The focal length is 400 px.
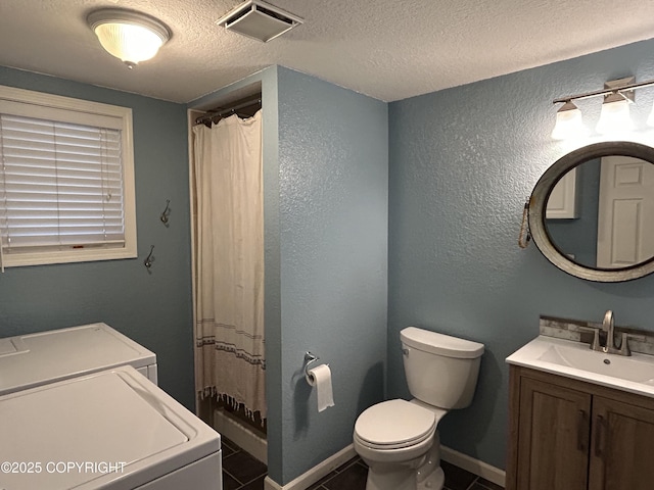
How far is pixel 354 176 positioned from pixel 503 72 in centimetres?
96

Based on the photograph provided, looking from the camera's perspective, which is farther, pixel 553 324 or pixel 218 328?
pixel 218 328

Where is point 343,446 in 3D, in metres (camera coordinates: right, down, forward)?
(0.10, 1.24, 2.48)

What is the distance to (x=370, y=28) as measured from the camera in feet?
5.32

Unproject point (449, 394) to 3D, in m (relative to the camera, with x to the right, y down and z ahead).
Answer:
(0.67, 0.82, 2.21)

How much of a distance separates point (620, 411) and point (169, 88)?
2.67m

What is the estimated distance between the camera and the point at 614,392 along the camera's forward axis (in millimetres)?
1520

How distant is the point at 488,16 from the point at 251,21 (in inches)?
35.3

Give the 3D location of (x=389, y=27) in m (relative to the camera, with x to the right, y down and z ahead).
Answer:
(0.25, -0.87, 1.61)

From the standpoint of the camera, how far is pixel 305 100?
213cm

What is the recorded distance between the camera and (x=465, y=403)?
7.38 feet

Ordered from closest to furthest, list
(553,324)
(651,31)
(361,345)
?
(651,31) → (553,324) → (361,345)

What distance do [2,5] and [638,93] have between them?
2543 millimetres

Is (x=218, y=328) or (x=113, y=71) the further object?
(x=218, y=328)

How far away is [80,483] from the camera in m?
0.95

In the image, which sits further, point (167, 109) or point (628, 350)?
point (167, 109)

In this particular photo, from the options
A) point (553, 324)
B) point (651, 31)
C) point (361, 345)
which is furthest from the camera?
point (361, 345)

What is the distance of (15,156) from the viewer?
80.4 inches

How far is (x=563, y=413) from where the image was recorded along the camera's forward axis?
5.41ft

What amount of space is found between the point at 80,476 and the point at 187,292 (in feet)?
5.90

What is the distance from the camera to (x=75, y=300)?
2.25 m

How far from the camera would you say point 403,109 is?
2.61m

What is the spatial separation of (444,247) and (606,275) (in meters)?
0.83
